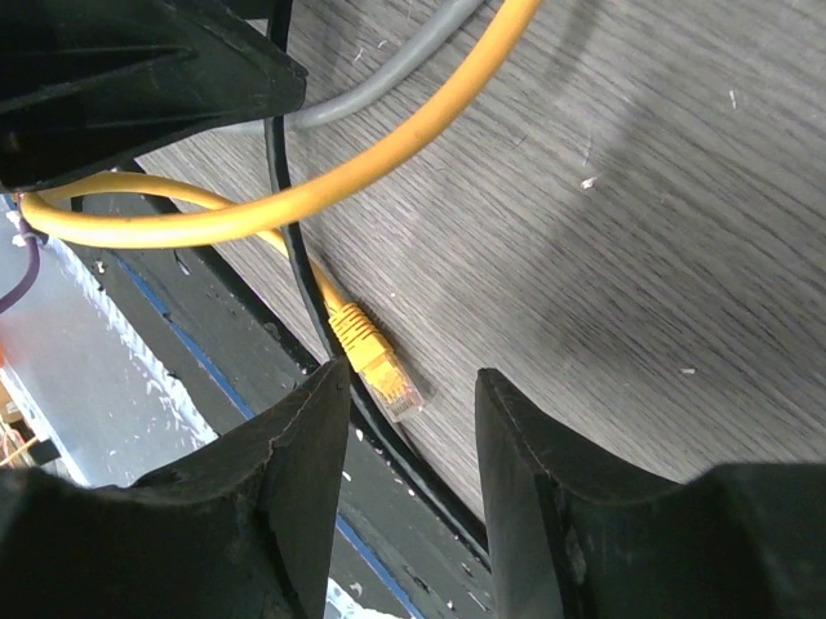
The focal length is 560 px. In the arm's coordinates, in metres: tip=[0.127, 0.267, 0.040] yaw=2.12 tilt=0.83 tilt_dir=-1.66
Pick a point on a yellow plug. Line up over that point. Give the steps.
Yellow plug: pixel (371, 353)
Spot straight below the gripper: (472, 337)
Error right in the picture ~ -0.035 m
Error up in the picture ~ -0.015 m
Picture right, in the arm's axes = (cos(yaw), sin(yaw)) = (cos(2.12), sin(2.12)) = (-0.522, 0.853)
Picture up, in the arm's axes = (-sin(yaw), cos(yaw)) = (-0.853, -0.522)
Move = error right * picture right + error up * picture up = -0.035 * (-0.522, 0.853) + (-0.015) * (-0.853, -0.522) = (0.031, -0.022) m
New position = tip + move = (0.127, 0.267) + (0.031, -0.022) = (0.158, 0.245) m
Length of the move = sqrt(0.031**2 + (-0.022)**2) = 0.038 m
Lined up before the move (within 0.02 m)? 0.038 >= 0.02, so no
